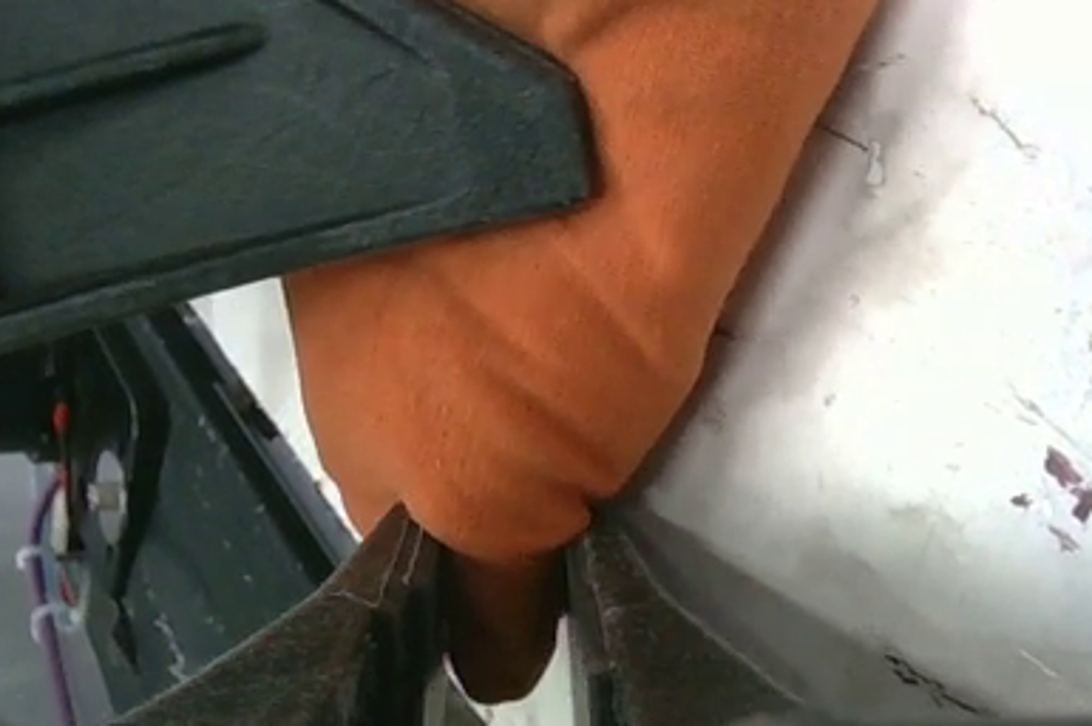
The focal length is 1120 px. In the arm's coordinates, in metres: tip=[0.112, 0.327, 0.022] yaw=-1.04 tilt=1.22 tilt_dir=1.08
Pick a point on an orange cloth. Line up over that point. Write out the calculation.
Orange cloth: pixel (503, 421)
Where the gripper would land: (587, 529)
Gap right in the picture: about 0.018 m, ignoring height (the point only appears left of the landing spot because of the viewpoint)
Gap up in the picture: about 0.015 m
Picture right, in the arm's axes = (cos(yaw), sin(yaw)) = (cos(-1.04), sin(-1.04)) = (0.506, -0.862)
Picture up, in the arm's axes = (-sin(yaw), cos(yaw)) = (0.862, 0.506)
Move = gap right * picture right + gap up * picture up = 0.018 * (0.506, -0.862) + 0.015 * (0.862, 0.506) = (0.022, -0.008) m
New position = tip + move = (0.112, 0.327) + (0.022, -0.008) = (0.134, 0.319) m
Distance to move = sqrt(0.022^2 + (-0.008)^2) = 0.023 m
Lined up to begin with (within 0.02 m)? 0.023 >= 0.02, so no
